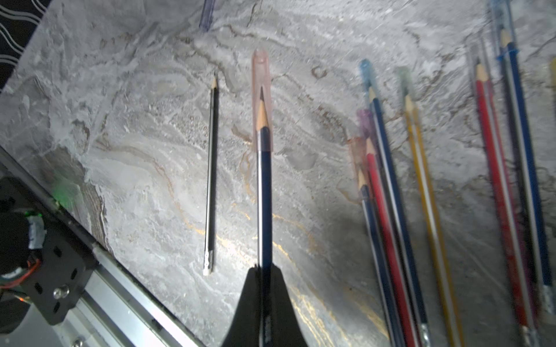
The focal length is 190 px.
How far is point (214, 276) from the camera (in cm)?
17.4
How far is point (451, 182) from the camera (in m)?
0.140
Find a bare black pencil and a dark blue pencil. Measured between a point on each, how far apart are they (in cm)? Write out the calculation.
Bare black pencil: pixel (211, 177), depth ≈ 18.6 cm
Dark blue pencil: pixel (265, 195), depth ≈ 9.1 cm
Gap across the image ≈ 5.4 cm
Depth gap = 18.6 − 9.1 = 9.5 cm
Distance = √(gap across the image² + depth gap²) = √(5.4² + 9.5²) = 10.9 cm
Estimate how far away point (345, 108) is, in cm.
17.0
